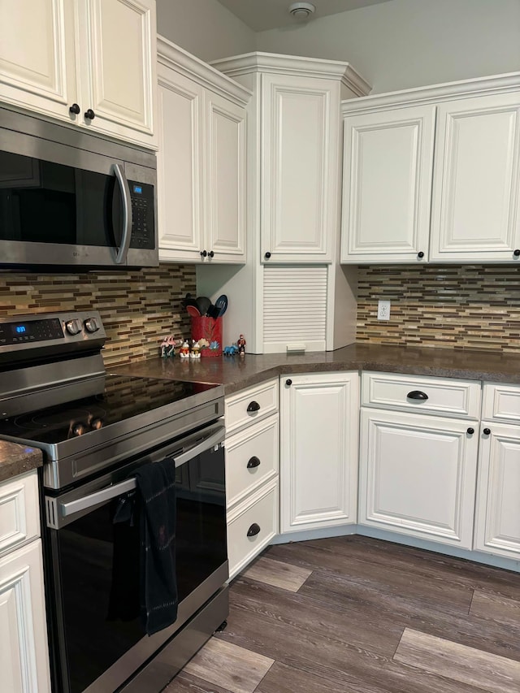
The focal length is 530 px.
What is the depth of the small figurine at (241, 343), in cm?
265.2
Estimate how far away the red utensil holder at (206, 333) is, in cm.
259.2
